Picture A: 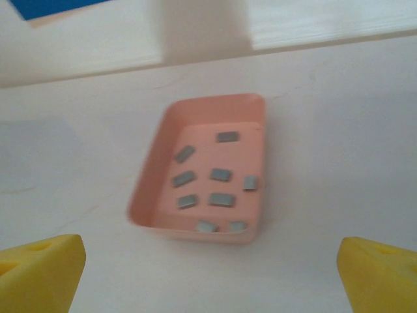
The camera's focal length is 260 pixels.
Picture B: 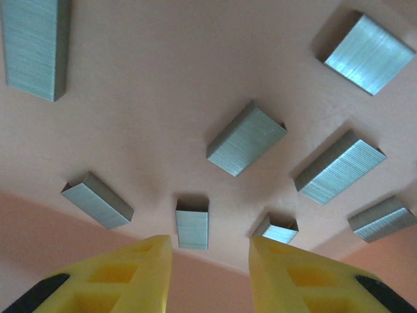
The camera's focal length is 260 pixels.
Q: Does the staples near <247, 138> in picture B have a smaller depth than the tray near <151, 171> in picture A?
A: Yes
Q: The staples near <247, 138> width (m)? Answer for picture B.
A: Approx. 0.014 m
